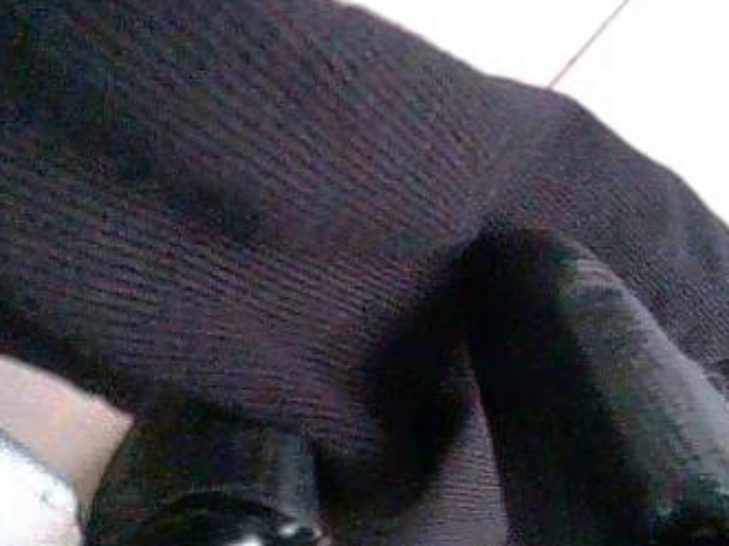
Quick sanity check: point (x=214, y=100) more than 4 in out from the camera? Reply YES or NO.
NO

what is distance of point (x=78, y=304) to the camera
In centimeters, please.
6.5 cm

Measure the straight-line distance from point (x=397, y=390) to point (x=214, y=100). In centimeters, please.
3.7 cm

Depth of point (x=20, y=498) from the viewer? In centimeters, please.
40.4 cm

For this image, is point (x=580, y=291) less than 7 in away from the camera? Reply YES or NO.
YES

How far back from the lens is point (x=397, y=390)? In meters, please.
0.087 m

